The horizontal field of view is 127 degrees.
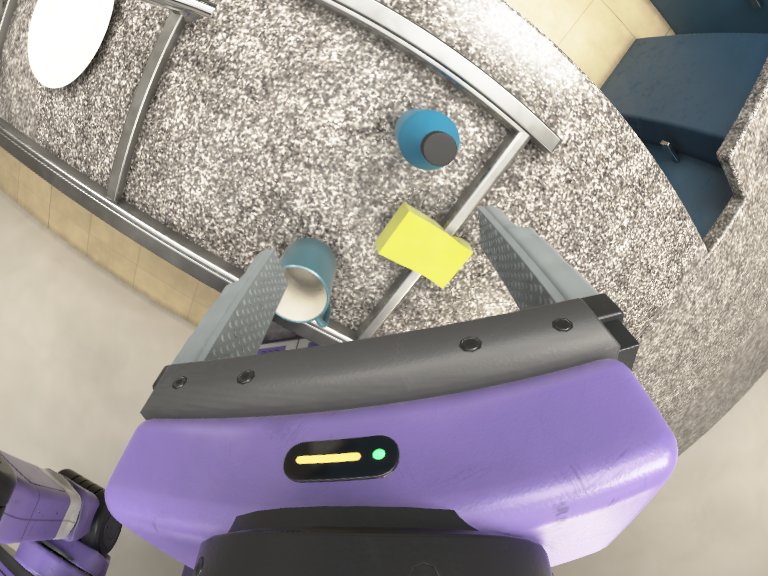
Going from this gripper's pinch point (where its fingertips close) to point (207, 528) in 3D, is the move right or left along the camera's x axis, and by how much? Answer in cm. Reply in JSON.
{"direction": "left", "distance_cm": 2.6}

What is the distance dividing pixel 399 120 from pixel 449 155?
0.170 meters

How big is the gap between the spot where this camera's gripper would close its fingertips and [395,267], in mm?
413

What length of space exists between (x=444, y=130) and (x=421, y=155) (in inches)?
1.39

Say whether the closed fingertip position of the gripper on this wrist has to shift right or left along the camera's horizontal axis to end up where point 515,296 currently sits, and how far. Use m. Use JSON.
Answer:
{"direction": "right", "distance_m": 0.056}

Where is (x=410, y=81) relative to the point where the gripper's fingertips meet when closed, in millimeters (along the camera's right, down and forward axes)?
(42, -279, 257)

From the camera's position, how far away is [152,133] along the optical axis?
462mm

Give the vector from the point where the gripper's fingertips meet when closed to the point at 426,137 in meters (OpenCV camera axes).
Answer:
(0.041, -0.112, 0.103)

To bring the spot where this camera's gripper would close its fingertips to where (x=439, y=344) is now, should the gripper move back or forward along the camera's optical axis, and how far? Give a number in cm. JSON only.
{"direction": "back", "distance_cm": 11.4}

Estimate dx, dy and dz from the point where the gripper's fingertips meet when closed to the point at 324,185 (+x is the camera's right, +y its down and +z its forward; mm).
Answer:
(-91, -139, 338)

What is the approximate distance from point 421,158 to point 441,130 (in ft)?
0.120

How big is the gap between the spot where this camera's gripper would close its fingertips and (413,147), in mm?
195

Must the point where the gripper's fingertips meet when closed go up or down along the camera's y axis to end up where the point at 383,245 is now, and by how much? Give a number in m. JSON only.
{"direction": "up", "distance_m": 0.041}

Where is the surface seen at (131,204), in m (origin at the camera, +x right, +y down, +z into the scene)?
(-0.482, -0.159, 0.524)

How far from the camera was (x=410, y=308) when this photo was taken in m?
0.639

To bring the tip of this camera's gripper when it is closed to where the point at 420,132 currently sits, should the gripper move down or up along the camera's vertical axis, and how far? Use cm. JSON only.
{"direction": "up", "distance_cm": 13.3}

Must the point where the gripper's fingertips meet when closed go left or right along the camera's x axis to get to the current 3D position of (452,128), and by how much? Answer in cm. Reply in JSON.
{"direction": "right", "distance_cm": 7.6}

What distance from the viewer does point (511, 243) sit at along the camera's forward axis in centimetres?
13.0

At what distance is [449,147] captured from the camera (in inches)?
11.36

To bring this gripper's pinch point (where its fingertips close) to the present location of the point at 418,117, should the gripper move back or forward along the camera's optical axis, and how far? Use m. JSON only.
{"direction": "forward", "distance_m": 0.150}
